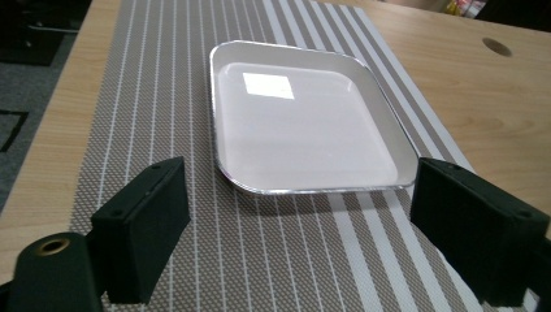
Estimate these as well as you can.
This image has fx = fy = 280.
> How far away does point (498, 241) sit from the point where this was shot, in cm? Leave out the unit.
6.6
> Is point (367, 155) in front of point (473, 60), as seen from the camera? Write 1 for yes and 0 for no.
1
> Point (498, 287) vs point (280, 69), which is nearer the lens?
point (498, 287)
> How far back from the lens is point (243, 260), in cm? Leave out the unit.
15.6
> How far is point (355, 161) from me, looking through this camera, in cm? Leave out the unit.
21.8
